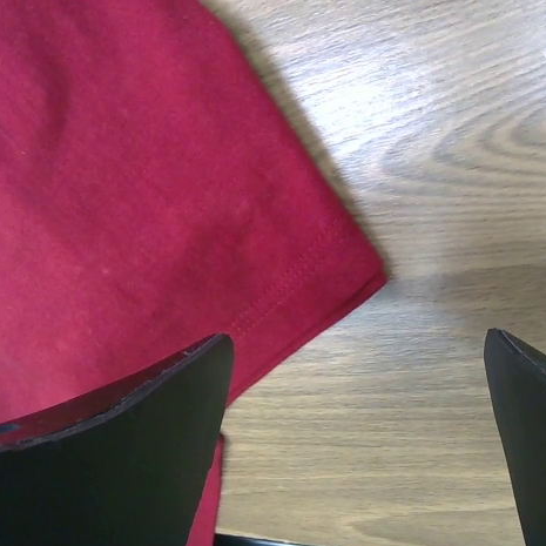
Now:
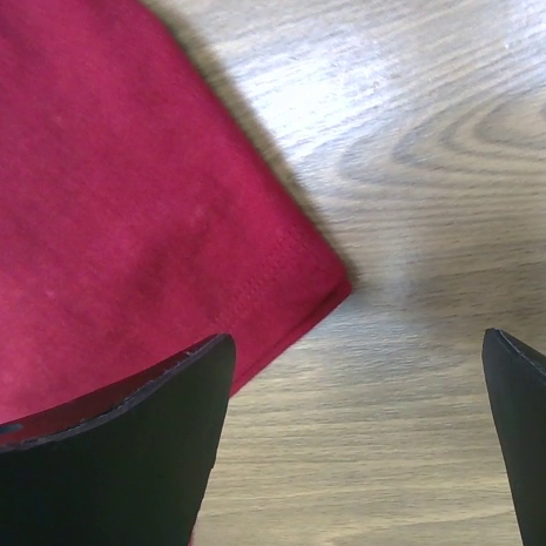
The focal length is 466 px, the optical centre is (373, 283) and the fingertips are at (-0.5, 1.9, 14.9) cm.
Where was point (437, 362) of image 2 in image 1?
[464, 353]
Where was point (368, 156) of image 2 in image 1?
[409, 154]
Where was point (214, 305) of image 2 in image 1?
[253, 291]
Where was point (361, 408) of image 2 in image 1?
[388, 394]
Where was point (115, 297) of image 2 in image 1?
[162, 279]
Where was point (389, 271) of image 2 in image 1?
[423, 264]
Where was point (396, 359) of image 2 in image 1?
[425, 349]
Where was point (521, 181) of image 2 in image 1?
out of view
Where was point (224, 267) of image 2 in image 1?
[264, 256]
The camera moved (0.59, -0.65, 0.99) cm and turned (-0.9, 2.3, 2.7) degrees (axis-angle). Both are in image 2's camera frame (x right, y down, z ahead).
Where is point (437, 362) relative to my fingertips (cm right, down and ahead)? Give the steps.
In image 1: (464, 353)
Lens distortion: small
With the camera's turn undone = (464, 353) rotated by (0.9, -2.3, -2.7) degrees = (448, 341)
Disparity in y = 341 - 362 = -21 px
Pixels from centre = 341 - 283 = 58 px
Depth = (focal length * move down - pixels from centre * move ahead) / disparity = (466 * (-0.65) - 58 * 0.99) / (-21) = (-302.9 - 57.42) / (-21) = -360.32 / (-21) = 17.2 cm
Right of the camera = (x - centre x) * depth / focal length = (437 - 373) * 17.2 / 466 = 2.4 cm
Down from the camera = (y - centre y) * depth / focal length = (362 - 283) * 17.2 / 466 = 2.9 cm
Offset = (right, down, depth) - fingertips = (2.4, 2.9, 17.2) - (-0.5, 1.9, 14.9) = (2.9, 1.0, 2.3) cm
Between the fingers? no
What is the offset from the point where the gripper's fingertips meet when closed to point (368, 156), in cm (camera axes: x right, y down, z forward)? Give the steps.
In image 1: (409, 154)
Lens distortion: small
With the camera's turn undone = (409, 154) rotated by (0.9, -2.3, -2.7) degrees = (384, 145)
Disparity in x = 384 - 368 = 16 px
Pixels from centre = 384 - 373 = 11 px
Depth = (focal length * move right - pixels from centre * move ahead) / disparity = (466 * 0.59 - 11 * 0.99) / 16 = (274.94 - 10.89) / 16 = 264.05 / 16 = 16.5 cm
Right of the camera = (x - centre x) * depth / focal length = (368 - 373) * 16.5 / 466 = -0.2 cm
Down from the camera = (y - centre y) * depth / focal length = (156 - 283) * 16.5 / 466 = -4.5 cm
Offset = (right, down, depth) - fingertips = (-0.2, -4.5, 16.5) - (-0.5, 1.9, 14.9) = (0.3, -6.4, 1.6) cm
Between the fingers? no
